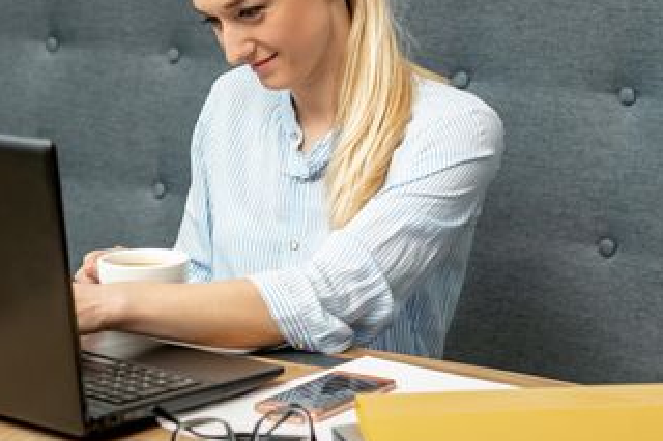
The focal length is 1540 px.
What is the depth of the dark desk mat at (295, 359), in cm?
144.3
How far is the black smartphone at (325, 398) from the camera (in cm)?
127.9
